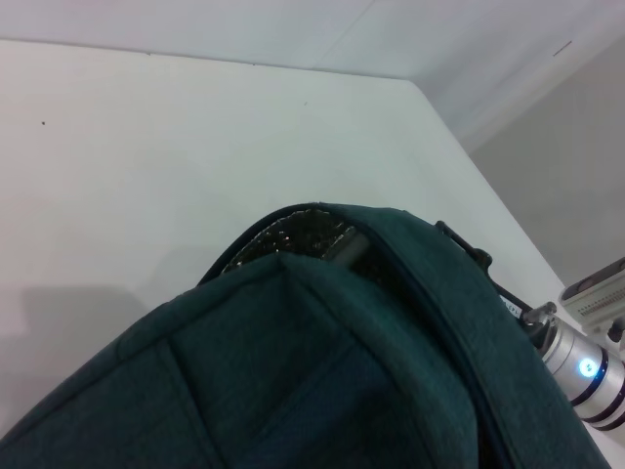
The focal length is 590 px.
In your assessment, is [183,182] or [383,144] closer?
[183,182]

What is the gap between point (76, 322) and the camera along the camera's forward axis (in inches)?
12.47

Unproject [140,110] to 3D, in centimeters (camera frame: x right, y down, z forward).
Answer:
(-12.3, -9.3, 44.3)

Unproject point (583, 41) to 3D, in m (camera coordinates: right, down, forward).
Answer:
(0.546, -0.386, 1.184)

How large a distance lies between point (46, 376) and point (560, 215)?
1.410 m

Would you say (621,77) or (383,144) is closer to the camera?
(383,144)

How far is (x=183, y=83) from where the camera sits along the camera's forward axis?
49.5 centimetres

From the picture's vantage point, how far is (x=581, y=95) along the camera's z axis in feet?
4.595

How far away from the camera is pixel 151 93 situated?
462mm

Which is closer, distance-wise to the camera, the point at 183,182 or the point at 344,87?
the point at 183,182

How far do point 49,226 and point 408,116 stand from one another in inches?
21.76

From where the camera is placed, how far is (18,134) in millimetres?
358

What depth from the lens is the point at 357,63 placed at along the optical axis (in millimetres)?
717

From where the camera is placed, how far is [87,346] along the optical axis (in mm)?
313

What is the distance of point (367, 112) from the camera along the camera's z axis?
711 mm

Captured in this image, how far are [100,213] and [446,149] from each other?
1.847ft

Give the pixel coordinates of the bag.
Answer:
(322, 372)

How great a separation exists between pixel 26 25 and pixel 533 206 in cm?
135.2
